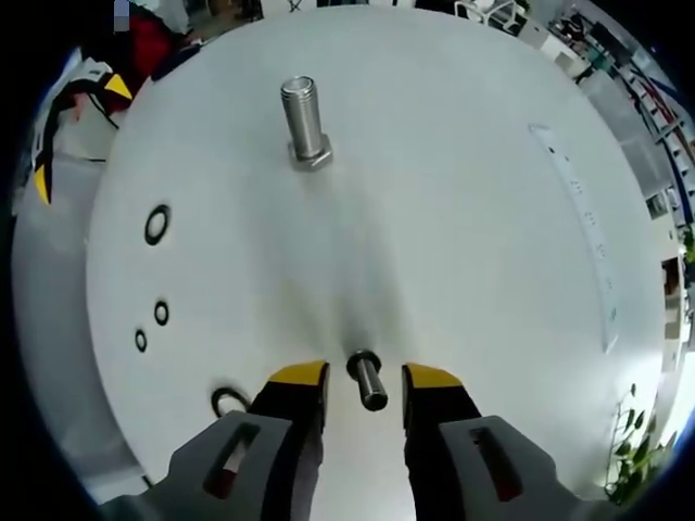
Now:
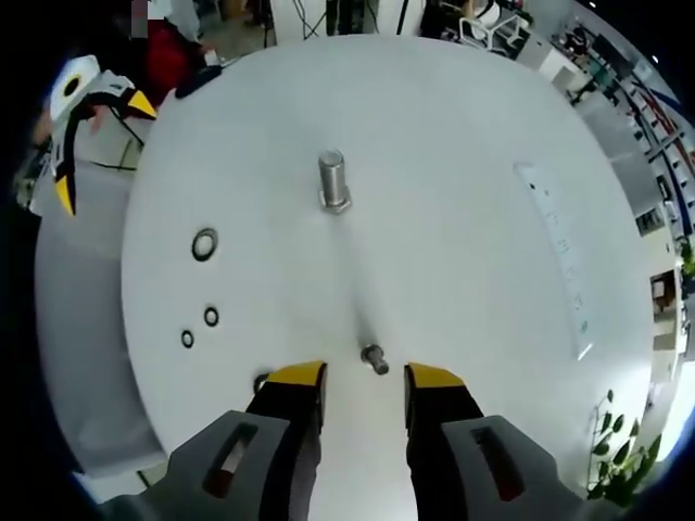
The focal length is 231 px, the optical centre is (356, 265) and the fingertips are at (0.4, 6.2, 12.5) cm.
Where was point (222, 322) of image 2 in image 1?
[172, 320]
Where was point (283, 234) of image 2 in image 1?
[245, 202]
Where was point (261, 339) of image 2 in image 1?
[218, 341]
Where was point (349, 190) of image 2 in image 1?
[328, 140]
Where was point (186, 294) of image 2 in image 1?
[138, 286]
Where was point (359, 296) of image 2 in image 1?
[344, 279]
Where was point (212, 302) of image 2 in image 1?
[163, 295]
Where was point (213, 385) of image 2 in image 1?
[172, 398]
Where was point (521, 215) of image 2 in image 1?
[545, 180]
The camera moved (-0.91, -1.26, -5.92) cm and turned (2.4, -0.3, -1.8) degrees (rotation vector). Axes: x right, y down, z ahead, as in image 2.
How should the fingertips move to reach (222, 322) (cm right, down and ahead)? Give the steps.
Match in image 1: (172, 320)
Lens distortion: too large to triangulate
Depth: about 18.6 cm
Right of the camera: about -12.5 cm
Down from the camera: about 5.4 cm
From the fingertips = (right, down, depth) - fingertips = (-12.5, 5.4, 18.6) - (0.4, 6.2, 12.5) = (-12.9, -0.8, 6.1) cm
Is that point where the fingertips would close? no
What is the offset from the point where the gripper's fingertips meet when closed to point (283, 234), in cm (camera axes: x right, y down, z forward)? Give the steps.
Match in image 1: (245, 202)
Lens distortion: too large to triangulate
Depth: about 20.9 cm
Right of the camera: about -6.8 cm
Down from the camera: about -2.9 cm
From the fingertips = (right, down, depth) - fingertips = (-6.8, -2.9, 20.9) - (0.4, 6.2, 12.5) = (-7.2, -9.1, 8.4) cm
Is that point where the fingertips would close? no
